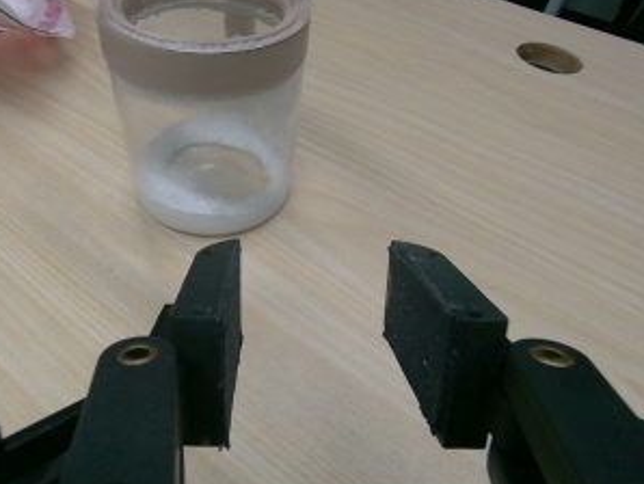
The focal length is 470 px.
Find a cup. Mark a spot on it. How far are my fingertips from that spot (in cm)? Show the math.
Where the fingertips would meet: at (310, 275), depth ≈ 11.2 cm
Cup: at (202, 46), depth ≈ 16.1 cm
Ahead = object depth − fingertip depth = 16.1 − 11.2 = 4.9 cm
Right of the fingertips ≈ -3.3 cm
Down from the fingertips ≈ -7.6 cm
Distance = √(ahead² + right² + down²) = √(4.9² + (-3.3)² + (-7.6)²) = 9.6 cm
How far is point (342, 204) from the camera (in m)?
0.243
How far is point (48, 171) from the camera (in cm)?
24.4
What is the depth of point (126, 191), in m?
0.238
